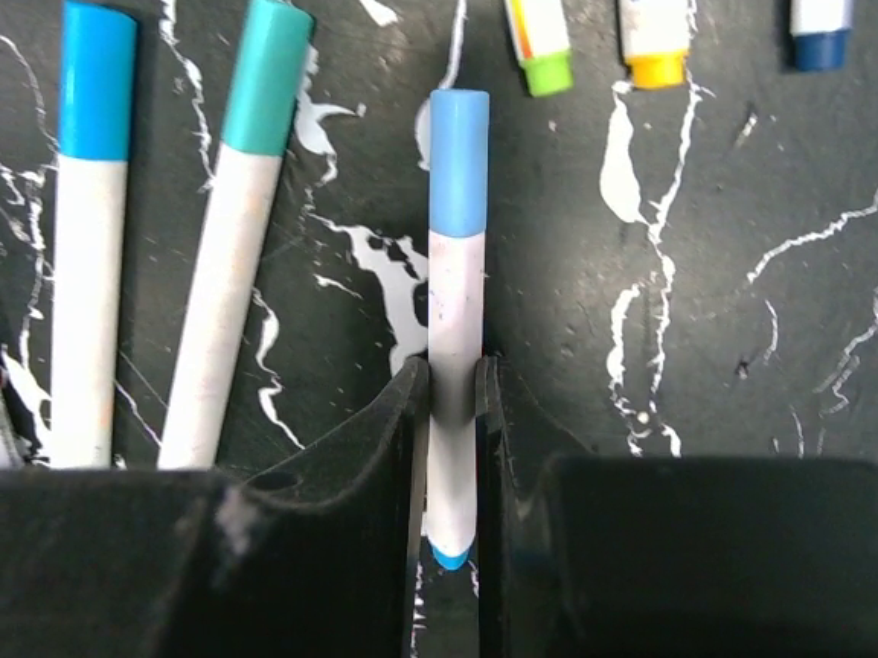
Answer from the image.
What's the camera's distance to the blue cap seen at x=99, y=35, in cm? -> 12 centimetres
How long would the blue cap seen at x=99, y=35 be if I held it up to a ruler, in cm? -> 3 centimetres
